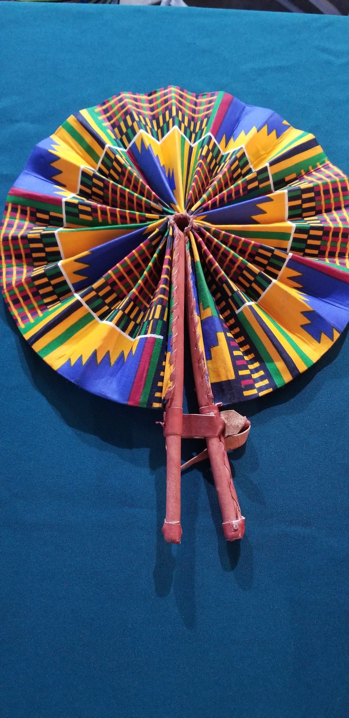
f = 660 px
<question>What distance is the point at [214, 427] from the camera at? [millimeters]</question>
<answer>510 millimeters</answer>
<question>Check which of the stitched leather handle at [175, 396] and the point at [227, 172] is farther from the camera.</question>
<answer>the point at [227, 172]</answer>
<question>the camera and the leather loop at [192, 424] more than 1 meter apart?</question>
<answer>no</answer>
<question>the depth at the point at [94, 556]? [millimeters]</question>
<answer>516 millimeters</answer>
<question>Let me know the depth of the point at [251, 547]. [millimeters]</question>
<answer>524 millimeters</answer>
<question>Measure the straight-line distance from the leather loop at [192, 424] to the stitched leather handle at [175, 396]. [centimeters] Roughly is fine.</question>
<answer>3 centimeters</answer>
